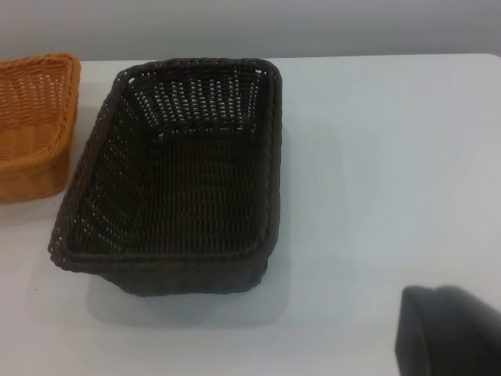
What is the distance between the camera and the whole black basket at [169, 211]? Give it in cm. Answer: Looks like 51.9 centimetres.
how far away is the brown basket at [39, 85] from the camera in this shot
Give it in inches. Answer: Depth: 23.4 inches.
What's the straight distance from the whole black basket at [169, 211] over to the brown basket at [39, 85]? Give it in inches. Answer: 9.5 inches
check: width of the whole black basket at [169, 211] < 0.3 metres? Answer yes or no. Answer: yes
